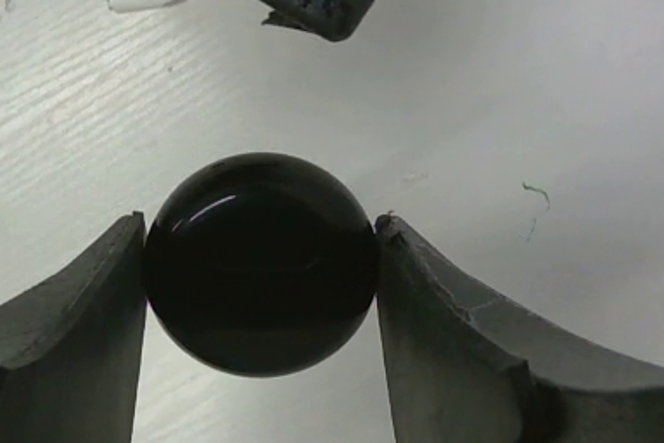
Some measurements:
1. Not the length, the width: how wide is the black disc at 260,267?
Approx. 4.6 centimeters
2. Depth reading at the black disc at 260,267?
Approx. 13.2 centimeters
